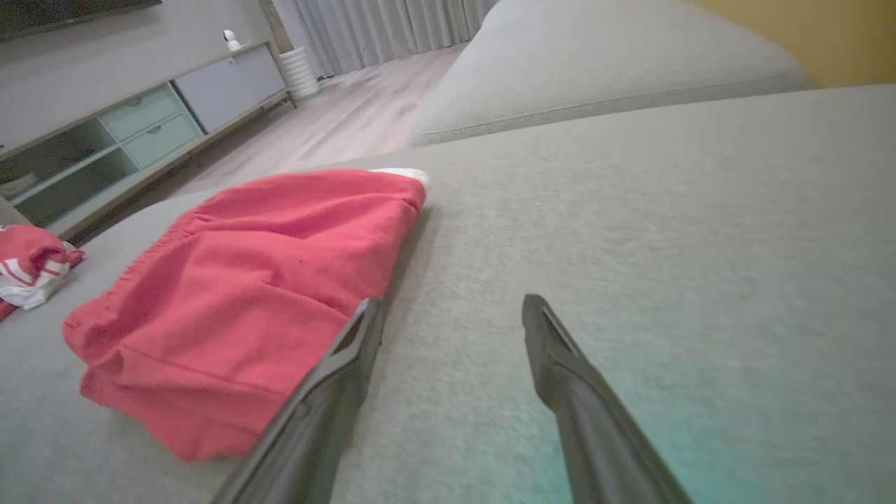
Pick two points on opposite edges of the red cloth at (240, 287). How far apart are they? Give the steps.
Real size: about 15.7 cm
Opposite edges: (130, 415), (344, 170)
Size in pixels = sqrt((344 - 130)^2 + (415 - 170)^2) = 325 px
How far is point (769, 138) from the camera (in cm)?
20.9
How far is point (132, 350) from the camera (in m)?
0.136
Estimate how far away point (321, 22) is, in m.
3.251
